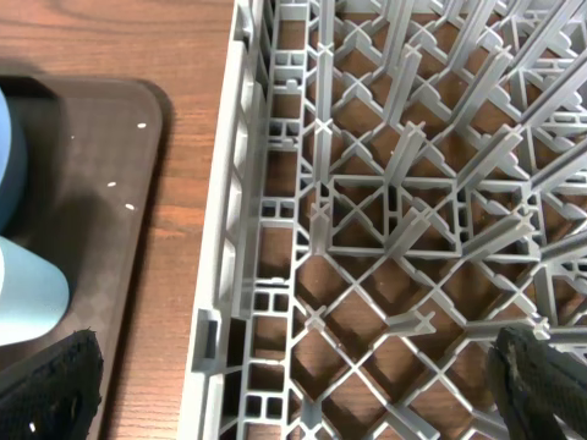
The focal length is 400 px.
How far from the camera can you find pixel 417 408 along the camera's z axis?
0.840 feet

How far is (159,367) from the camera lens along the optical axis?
0.909 feet

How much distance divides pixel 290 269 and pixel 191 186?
106 millimetres

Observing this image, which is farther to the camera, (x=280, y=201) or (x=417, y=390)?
(x=280, y=201)

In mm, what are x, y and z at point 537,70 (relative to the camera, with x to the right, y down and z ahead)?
(195, -120, 316)

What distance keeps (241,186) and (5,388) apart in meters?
0.18

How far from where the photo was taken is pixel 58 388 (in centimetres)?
7.5

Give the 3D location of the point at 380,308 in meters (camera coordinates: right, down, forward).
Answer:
(0.062, 0.062, 0.280)

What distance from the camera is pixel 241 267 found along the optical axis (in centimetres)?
24.5

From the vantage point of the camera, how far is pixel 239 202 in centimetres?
24.1

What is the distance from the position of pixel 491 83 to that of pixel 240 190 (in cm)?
17.5

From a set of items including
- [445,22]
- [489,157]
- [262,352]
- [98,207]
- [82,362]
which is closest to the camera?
[82,362]

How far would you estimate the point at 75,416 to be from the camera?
83mm

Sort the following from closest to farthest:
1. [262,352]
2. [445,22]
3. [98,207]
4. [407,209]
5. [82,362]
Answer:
[82,362] → [262,352] → [407,209] → [98,207] → [445,22]

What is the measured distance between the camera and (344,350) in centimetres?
26.3

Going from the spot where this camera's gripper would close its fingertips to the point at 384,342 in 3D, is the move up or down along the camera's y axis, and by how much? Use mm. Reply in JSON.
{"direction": "down", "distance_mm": 50}

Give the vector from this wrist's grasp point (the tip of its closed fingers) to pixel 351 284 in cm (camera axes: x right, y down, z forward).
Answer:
(4.1, 0.9, 17.4)

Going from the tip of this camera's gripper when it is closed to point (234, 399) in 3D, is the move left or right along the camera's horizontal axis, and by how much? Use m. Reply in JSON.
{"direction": "left", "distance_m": 0.037}

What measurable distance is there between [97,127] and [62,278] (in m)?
0.13

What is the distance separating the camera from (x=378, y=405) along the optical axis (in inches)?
10.33

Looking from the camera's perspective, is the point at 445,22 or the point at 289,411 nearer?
the point at 289,411

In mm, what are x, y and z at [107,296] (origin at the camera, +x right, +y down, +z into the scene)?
(-139, 57, 292)

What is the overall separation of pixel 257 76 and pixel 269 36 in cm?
5.6

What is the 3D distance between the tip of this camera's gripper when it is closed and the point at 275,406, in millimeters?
180

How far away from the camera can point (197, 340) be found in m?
0.19

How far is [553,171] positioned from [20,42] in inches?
18.40

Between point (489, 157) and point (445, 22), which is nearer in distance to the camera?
point (489, 157)
